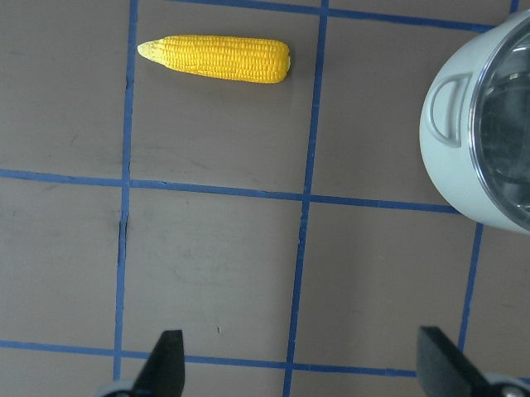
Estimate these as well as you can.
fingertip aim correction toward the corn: left: 7 cm / up: 19 cm
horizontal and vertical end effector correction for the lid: right: 27 cm / up: 11 cm
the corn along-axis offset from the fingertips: 31 cm
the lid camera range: 46 cm
